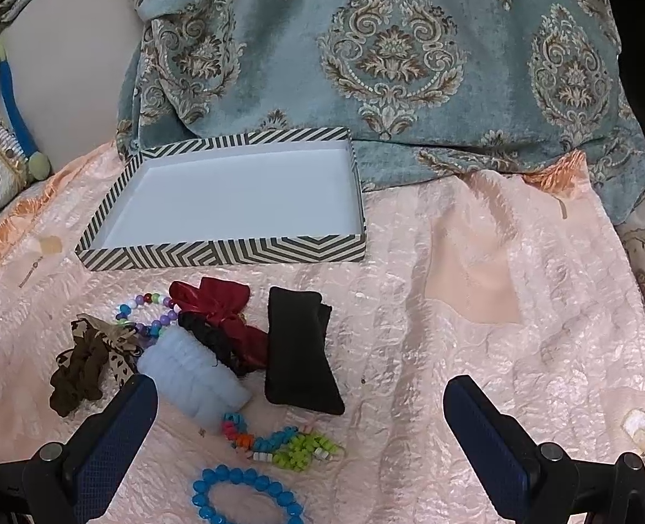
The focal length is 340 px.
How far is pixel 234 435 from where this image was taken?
0.631 feet

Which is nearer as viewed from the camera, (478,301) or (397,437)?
(397,437)

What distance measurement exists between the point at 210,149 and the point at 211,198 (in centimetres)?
11.0

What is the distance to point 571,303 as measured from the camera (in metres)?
0.273

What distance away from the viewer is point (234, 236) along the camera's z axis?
36.6 centimetres

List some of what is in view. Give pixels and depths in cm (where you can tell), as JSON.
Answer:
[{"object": "teal patterned cloth", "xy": [375, 29], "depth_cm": 40.9}, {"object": "red bow", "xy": [216, 302], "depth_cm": 25.9}, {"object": "multicolour bead bracelet", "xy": [144, 313]}, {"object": "bright bead chain", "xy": [287, 445]}, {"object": "striped box", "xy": [227, 252], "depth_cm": 32.4}, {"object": "black pouch", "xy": [298, 360], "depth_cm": 22.1}]

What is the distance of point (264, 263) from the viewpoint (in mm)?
336

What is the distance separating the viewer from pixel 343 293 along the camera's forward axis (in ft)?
1.009

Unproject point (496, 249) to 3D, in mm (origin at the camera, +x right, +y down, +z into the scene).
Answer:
(193, -16, 343)

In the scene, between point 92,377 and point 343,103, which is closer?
point 92,377

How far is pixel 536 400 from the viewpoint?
20.8 cm

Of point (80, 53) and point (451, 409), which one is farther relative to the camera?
point (80, 53)

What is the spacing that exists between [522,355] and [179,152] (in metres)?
0.518

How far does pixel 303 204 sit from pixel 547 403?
12.89 inches

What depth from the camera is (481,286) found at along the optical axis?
305 mm

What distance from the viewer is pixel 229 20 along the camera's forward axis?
0.429 metres

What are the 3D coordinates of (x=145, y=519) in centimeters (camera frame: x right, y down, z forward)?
(-11.6, 17.2, 15.5)

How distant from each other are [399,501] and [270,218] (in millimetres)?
312
